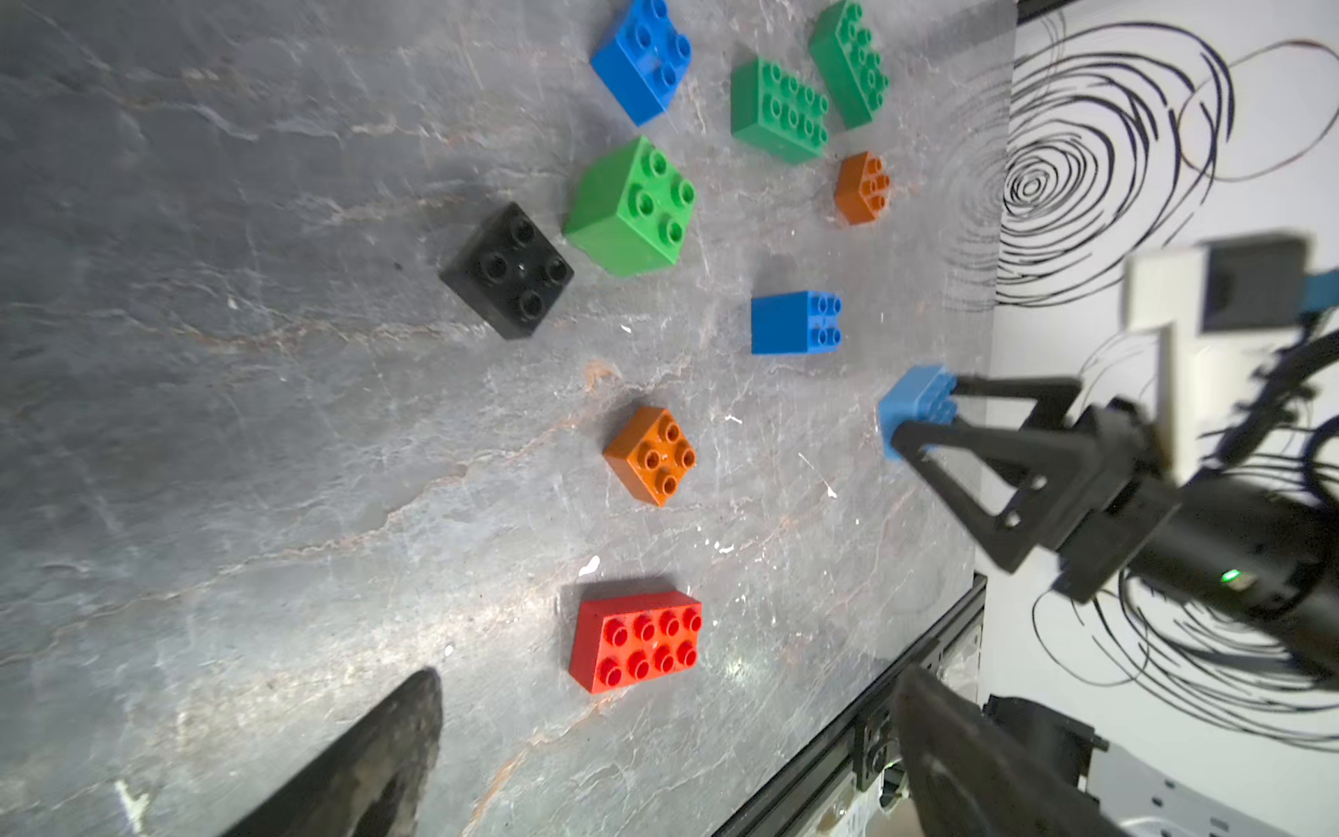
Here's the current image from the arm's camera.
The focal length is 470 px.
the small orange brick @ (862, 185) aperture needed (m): 0.04
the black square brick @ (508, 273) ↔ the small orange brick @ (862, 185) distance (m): 0.28
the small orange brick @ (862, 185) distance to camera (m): 0.33
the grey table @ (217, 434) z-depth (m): 0.13
